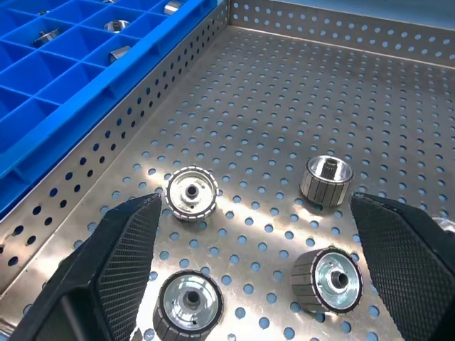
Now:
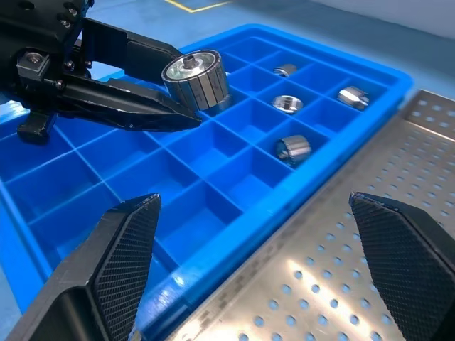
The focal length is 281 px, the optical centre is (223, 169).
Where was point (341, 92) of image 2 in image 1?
[166, 7]
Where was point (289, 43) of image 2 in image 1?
out of view
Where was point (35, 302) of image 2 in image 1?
on the gripper
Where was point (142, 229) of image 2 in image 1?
on the gripper
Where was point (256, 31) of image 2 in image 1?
out of view
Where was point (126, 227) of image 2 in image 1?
on the gripper
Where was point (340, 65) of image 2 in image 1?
out of view
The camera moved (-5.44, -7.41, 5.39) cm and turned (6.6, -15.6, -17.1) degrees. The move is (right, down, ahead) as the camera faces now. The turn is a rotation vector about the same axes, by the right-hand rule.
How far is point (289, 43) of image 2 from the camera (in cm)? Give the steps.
Match in image 1: out of view, so can't triangulate
Depth by eye ~ 38.2 cm
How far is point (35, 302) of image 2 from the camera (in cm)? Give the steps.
Match in image 1: it moves with the camera, so can't triangulate
Depth by eye ~ 5.5 cm
